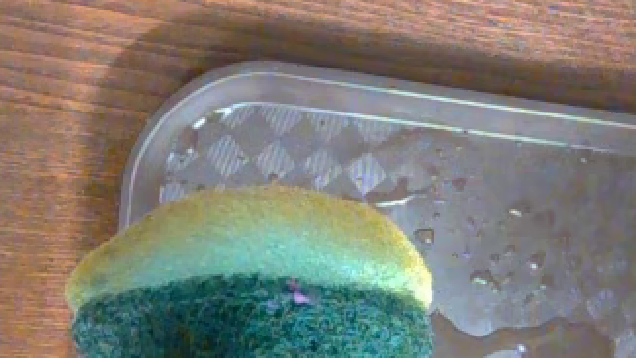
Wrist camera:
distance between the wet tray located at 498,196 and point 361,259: 194 millimeters.
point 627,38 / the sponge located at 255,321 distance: 242 millimeters.
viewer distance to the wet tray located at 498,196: 263 millimeters.
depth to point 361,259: 81 millimeters.
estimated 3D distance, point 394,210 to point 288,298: 182 millimeters.
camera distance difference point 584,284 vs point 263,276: 207 millimeters.
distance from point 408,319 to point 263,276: 22 millimeters.
